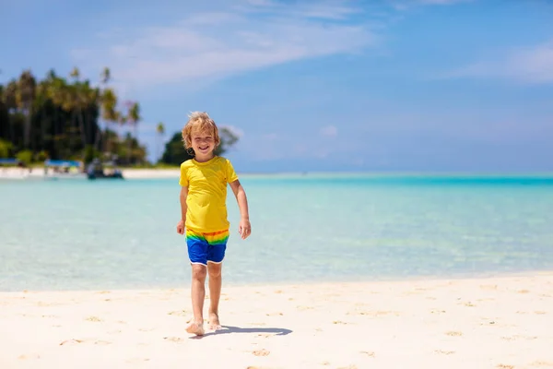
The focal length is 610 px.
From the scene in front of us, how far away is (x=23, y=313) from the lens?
5.98 metres

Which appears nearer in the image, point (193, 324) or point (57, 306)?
point (193, 324)

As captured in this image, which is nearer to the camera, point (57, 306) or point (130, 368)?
point (130, 368)

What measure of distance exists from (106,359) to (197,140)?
1831 millimetres

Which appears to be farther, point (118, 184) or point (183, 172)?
point (118, 184)

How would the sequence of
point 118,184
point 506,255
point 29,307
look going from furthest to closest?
point 118,184, point 506,255, point 29,307

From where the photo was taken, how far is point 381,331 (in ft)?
17.3

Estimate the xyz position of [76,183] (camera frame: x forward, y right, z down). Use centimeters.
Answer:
(7081, -2319, -16)

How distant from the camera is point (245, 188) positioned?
215ft

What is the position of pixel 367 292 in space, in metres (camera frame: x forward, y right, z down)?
(7.53, 1.12, 1.34)

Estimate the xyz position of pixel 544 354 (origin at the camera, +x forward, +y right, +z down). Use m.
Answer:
(4.49, 1.97, 1.25)

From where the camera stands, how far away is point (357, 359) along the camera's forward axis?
4.35m

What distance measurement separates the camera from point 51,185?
2352 inches

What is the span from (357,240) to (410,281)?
20.2ft

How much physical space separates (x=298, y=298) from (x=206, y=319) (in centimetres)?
162

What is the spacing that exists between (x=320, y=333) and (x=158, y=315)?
170cm

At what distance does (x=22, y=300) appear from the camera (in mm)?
6895

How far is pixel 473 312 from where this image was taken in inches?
243

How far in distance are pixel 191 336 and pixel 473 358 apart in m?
2.23

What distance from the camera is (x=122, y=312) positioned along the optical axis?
20.0 ft

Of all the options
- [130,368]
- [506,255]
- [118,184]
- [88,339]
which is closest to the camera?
[130,368]

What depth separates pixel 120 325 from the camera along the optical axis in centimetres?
546

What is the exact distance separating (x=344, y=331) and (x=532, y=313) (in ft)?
7.02
